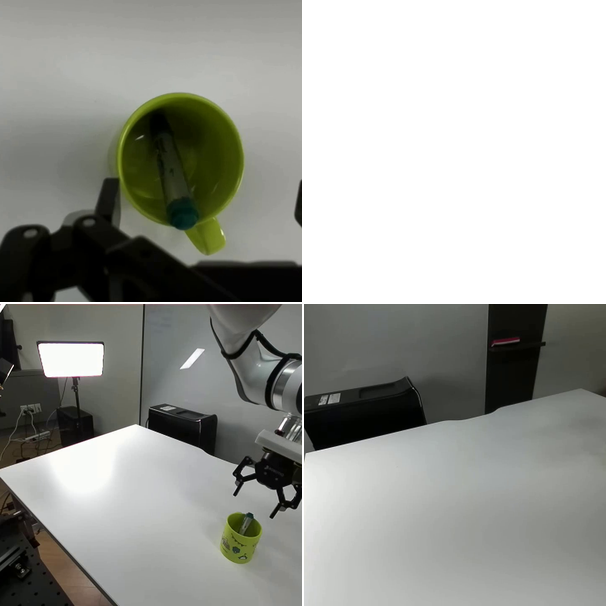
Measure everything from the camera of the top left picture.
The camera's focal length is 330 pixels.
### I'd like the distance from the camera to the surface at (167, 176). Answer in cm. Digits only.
22.1

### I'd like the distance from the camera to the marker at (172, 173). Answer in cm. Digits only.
22.1

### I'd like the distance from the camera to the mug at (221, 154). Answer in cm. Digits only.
24.7

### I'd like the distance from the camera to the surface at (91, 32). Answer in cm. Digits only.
29.5

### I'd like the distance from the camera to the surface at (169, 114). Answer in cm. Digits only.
27.8

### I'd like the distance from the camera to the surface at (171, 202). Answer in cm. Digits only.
20.3

